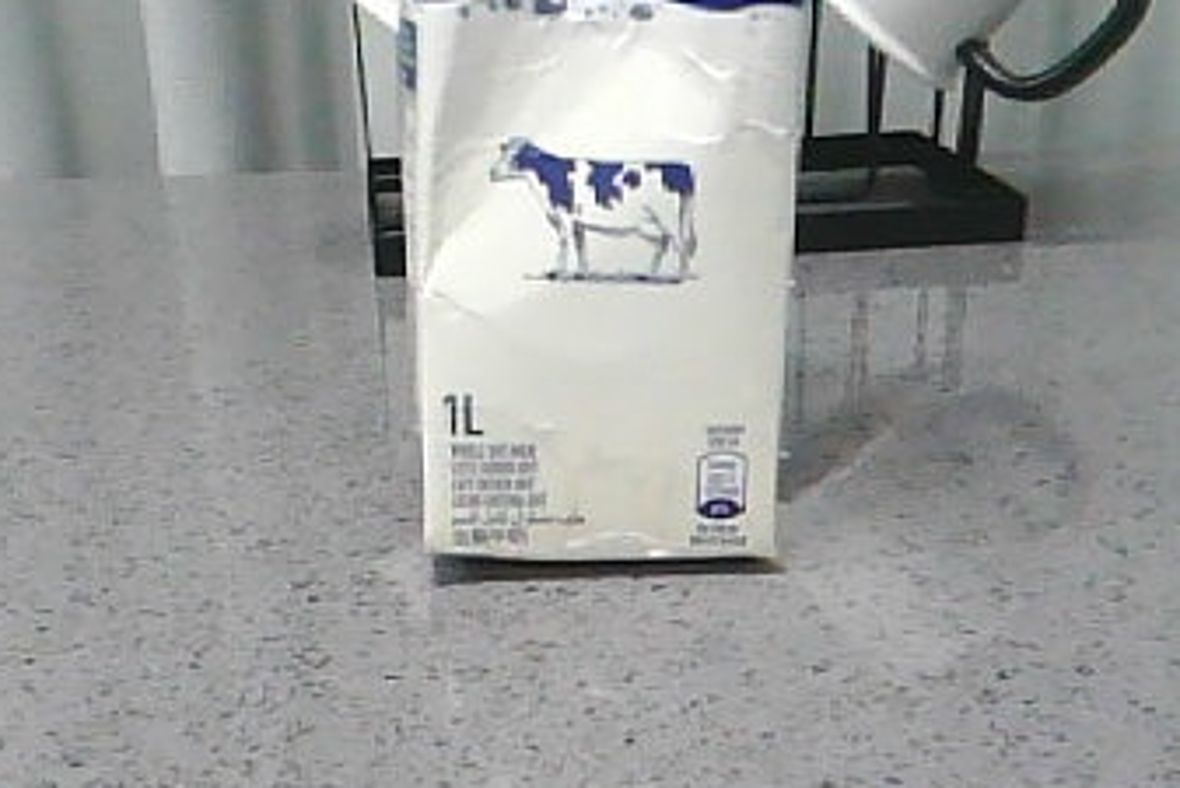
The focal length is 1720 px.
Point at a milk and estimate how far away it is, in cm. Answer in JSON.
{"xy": [604, 1], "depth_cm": 31.3}
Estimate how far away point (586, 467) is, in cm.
34.9
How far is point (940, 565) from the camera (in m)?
0.36
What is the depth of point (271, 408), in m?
0.47
